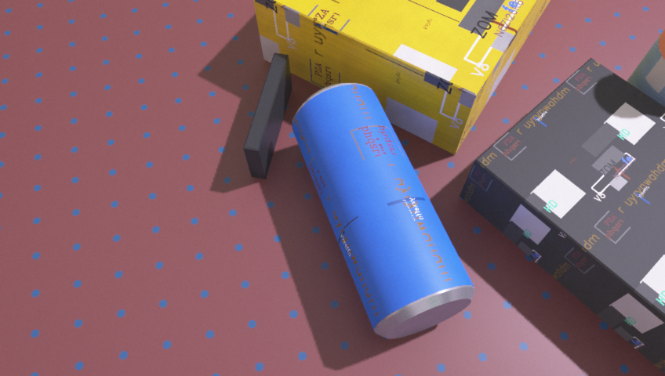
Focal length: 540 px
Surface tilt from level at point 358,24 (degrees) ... 0
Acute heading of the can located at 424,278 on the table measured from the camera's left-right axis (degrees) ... 70
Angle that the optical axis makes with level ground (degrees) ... 62
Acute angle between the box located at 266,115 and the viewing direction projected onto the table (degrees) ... 12
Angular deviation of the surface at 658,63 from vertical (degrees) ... 0
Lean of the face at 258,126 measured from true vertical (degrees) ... 90
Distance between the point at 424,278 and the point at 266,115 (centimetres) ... 13.3
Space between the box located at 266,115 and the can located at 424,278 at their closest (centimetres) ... 1.3
